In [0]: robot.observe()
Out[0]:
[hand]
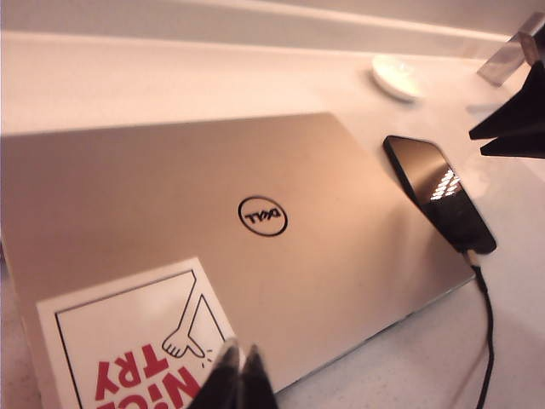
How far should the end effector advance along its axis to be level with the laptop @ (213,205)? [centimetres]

18.5 cm.

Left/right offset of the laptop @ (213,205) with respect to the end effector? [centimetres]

I'd say 4.2 cm left.

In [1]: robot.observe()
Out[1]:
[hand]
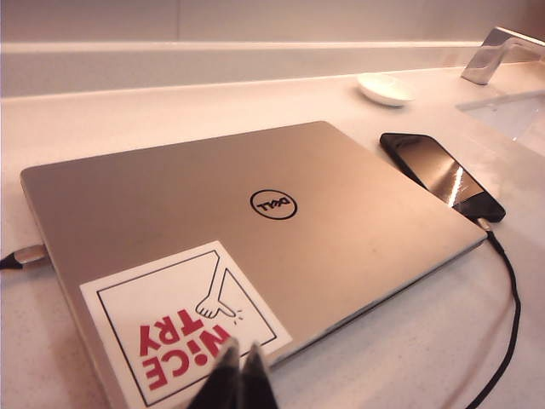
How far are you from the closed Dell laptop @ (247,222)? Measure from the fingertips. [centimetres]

About 20.4 cm from the closed Dell laptop @ (247,222).

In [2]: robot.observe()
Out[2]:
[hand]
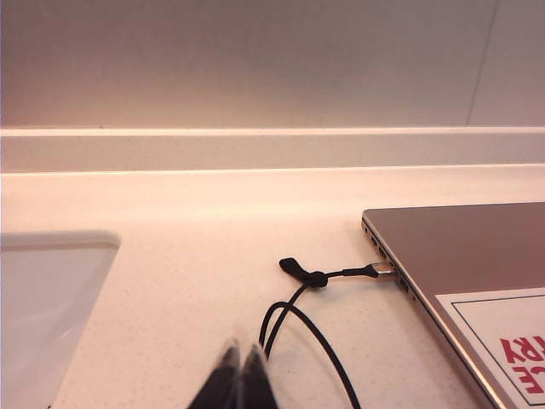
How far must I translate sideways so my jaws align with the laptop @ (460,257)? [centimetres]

15.0 cm right to line up with the laptop @ (460,257).

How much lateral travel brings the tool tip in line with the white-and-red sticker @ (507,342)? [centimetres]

Best guess: 14.1 cm right.

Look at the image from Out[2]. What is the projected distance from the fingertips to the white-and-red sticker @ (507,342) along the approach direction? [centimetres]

Approx. 9.7 cm.

